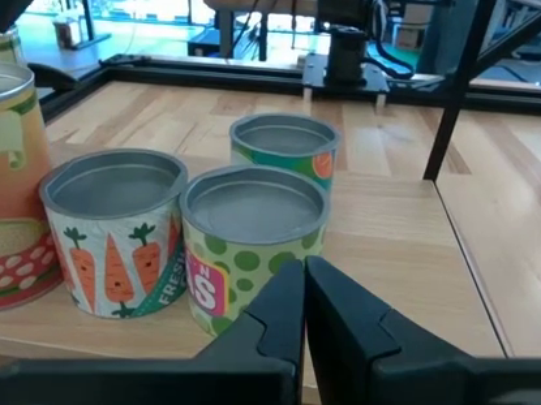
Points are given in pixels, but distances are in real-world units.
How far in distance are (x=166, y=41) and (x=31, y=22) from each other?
1.314 metres

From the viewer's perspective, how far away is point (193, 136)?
1.602 ft

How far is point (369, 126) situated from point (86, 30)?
3625mm

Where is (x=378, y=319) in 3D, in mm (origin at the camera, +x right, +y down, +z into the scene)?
(18, 20, 71)

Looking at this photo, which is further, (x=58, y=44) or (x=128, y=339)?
(x=58, y=44)

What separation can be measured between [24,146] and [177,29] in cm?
387.9

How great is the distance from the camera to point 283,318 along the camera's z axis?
7.2 cm

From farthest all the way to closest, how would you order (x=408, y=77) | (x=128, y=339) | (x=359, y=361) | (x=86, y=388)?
1. (x=408, y=77)
2. (x=128, y=339)
3. (x=359, y=361)
4. (x=86, y=388)

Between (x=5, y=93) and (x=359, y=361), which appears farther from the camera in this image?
(x=5, y=93)

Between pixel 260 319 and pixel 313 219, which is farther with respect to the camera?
pixel 313 219

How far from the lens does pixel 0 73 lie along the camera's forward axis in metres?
0.191

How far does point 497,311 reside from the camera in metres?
0.281

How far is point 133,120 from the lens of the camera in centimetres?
51.9

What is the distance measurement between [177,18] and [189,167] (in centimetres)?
376.7

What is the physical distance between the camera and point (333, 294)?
0.269ft

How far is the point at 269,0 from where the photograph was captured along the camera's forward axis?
173.9cm

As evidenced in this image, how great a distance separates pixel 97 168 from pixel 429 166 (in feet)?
0.817

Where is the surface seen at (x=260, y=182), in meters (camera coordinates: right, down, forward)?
(-0.005, -0.010, 0.214)

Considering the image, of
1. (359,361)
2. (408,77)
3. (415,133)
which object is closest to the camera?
(359,361)

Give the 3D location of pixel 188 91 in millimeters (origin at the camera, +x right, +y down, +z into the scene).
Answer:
(-121, -164, 621)

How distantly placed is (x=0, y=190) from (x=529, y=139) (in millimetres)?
583

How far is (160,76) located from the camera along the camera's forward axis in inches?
25.54

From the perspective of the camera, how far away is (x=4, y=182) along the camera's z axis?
0.173 meters
